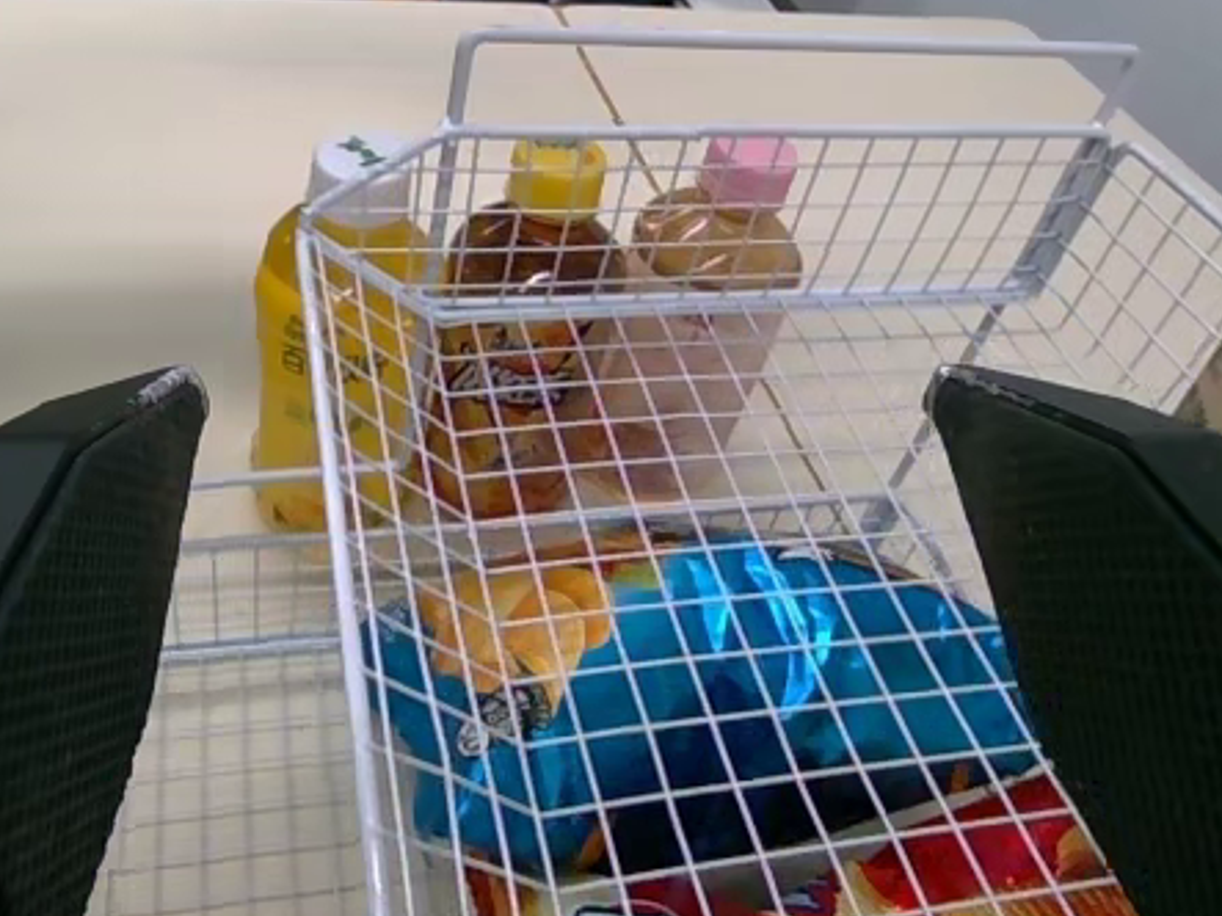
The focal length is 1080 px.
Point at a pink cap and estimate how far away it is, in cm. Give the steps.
Pixel: (748, 172)
Opposite edges: (702, 171), (795, 171)
Span in pixels = 795 − 702 = 93 px
Physical span ≈ 2.9 cm
Distance = focal length × physical span / span in pixels = 1080 × 2.9 / 93 = 33.7 cm
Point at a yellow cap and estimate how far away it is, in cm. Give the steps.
Pixel: (558, 172)
Opposite edges: (511, 176), (605, 176)
Span in pixels = 605 − 511 = 94 px
Physical span ≈ 2.9 cm
Distance = focal length × physical span / span in pixels = 1080 × 2.9 / 94 = 33.3 cm
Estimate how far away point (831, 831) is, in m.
0.268
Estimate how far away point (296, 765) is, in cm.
32.7
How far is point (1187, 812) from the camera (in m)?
0.068
